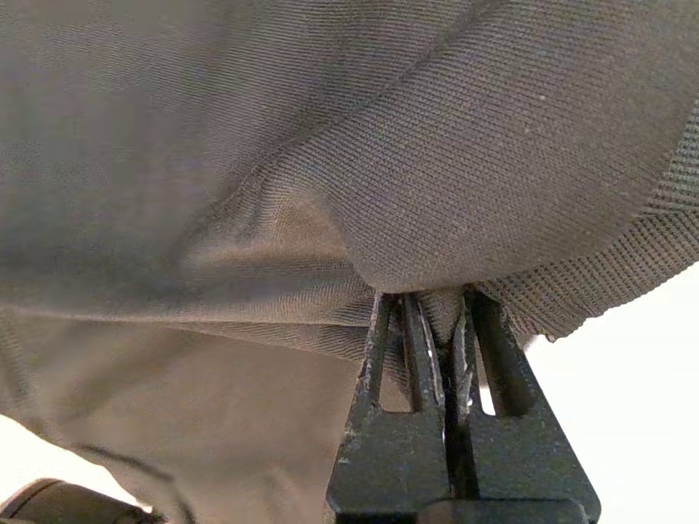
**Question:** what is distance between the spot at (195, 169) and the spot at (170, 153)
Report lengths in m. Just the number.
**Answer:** 0.012

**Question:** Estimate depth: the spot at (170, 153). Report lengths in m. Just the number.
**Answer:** 0.175

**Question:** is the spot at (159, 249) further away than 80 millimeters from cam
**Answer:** Yes

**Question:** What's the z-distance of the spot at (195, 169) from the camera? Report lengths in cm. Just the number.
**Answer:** 17.3

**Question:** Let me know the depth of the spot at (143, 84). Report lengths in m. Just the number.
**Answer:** 0.168

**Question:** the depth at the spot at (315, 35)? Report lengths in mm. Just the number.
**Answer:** 142

